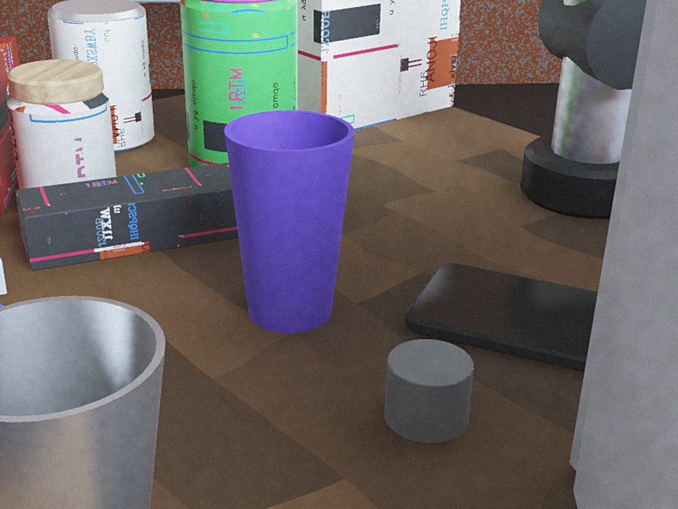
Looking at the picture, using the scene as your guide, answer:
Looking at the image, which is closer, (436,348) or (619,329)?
(619,329)

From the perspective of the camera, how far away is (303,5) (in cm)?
73.7

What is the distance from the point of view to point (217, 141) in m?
0.655

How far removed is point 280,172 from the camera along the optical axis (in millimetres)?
436

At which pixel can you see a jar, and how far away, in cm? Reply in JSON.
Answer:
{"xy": [60, 123], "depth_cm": 57.4}

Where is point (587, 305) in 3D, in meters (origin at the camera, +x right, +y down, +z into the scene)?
(0.137, 0.028, 0.502)

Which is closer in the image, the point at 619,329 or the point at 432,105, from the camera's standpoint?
the point at 619,329

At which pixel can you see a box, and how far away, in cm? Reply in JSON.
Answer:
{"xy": [125, 215], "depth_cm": 55.1}

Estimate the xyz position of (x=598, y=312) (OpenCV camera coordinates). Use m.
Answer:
(0.101, 0.023, 0.353)

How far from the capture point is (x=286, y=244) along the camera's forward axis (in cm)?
45.6

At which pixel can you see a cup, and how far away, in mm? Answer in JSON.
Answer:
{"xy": [289, 212], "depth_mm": 447}

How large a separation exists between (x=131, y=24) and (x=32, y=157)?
0.159 m

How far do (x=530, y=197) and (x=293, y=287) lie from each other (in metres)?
0.247

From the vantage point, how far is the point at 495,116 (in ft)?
9.504

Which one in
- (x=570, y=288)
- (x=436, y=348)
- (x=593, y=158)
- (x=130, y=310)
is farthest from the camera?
(x=593, y=158)

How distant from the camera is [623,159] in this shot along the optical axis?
1.070ft

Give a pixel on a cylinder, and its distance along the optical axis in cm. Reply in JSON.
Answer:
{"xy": [428, 390], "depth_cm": 39.1}

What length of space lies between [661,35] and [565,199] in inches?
13.73

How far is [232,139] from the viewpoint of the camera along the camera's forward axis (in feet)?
1.455

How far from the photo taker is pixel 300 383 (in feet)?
1.454

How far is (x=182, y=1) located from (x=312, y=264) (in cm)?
26.8
